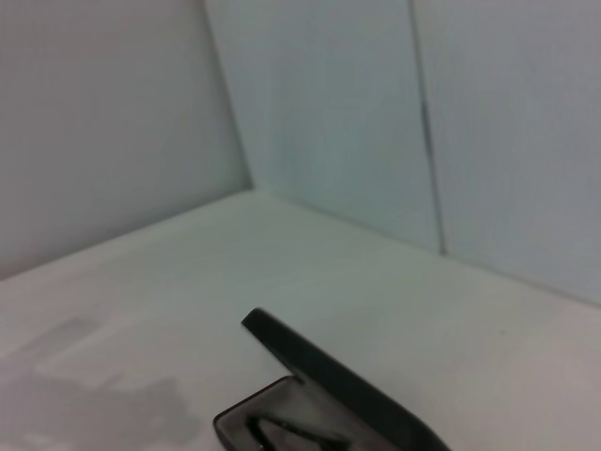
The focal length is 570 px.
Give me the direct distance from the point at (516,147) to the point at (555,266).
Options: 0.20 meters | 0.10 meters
0.10 meters
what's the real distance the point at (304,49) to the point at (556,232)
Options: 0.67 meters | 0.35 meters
0.35 meters
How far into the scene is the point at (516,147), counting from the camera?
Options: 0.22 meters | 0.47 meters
0.47 meters
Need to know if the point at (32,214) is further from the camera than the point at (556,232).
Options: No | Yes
Yes
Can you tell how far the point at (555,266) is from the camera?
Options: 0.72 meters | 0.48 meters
0.48 meters
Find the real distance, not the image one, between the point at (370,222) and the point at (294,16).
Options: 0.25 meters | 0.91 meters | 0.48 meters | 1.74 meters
0.25 meters
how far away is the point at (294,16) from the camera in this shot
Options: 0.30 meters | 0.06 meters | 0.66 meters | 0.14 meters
0.66 meters
